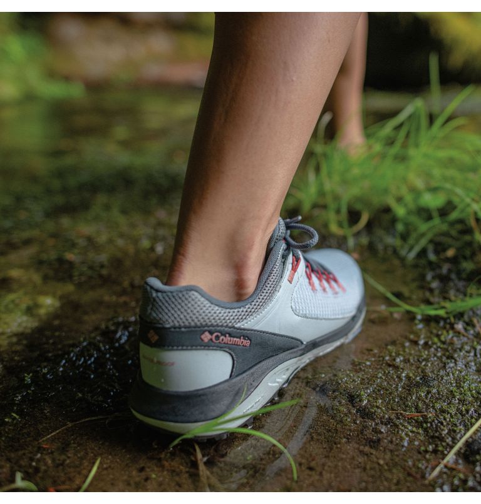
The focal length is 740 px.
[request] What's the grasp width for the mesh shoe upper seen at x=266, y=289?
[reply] 3.4 inches
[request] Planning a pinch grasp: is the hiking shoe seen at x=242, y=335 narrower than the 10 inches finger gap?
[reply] yes
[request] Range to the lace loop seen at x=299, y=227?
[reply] 24.2 inches
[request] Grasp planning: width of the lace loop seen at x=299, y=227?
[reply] 0.9 inches
